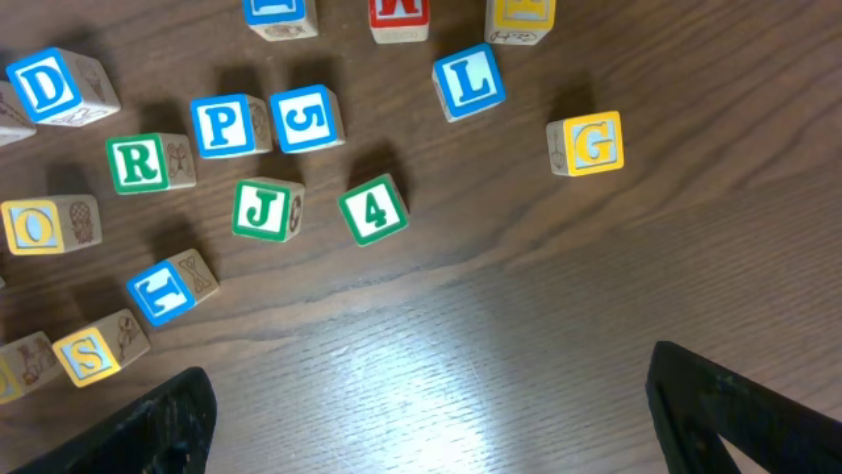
(1) To push the wooden block located at (x=54, y=225) off the farther of the photo's left and right edges, which side of it do I poke, right or left?
Solution: Left.
(2) Suppose the image is cut in two down the middle and only the left piece is saved. Is the green-faced cube located at (x=150, y=158) in the saved piece?
Solution: Yes.
